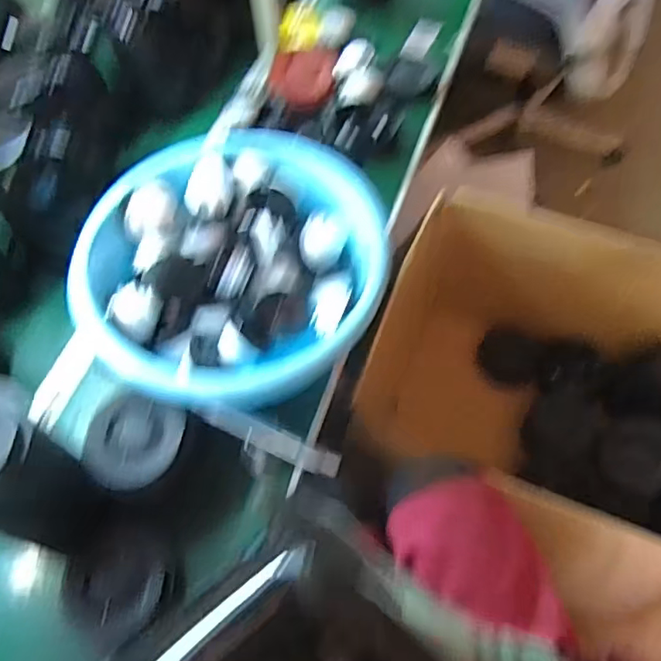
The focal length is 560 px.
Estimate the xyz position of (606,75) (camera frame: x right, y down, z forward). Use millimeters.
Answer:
(629, -581, 1273)

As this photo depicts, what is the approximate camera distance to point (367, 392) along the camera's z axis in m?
1.032

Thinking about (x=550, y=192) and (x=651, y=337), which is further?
(x=550, y=192)

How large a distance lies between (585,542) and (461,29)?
0.859 m

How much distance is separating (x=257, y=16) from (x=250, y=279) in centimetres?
45.1

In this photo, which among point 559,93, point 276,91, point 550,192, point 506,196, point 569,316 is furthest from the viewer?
point 550,192

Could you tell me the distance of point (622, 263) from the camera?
929 millimetres

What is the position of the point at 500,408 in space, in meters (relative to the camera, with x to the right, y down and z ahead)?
(0.315, 0.144, 1.035)

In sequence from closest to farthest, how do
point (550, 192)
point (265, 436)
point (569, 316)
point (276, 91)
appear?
point (265, 436) → point (276, 91) → point (569, 316) → point (550, 192)

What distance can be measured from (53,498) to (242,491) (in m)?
0.203

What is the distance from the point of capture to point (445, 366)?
1.063 meters

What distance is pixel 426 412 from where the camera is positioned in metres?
1.048

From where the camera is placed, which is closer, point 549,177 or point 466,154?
point 466,154

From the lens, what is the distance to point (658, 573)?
2.118 ft

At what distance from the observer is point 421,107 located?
37.24 inches

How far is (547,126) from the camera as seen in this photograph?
153.1 cm

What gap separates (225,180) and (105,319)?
0.750 feet

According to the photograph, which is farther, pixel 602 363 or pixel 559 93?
pixel 559 93

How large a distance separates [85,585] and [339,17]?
0.913 m

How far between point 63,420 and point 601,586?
2.210 feet

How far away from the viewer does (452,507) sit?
0.557 meters

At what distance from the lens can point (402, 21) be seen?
1.004m

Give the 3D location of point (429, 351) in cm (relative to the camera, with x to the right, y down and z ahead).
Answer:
(18.9, 4.1, 106.4)
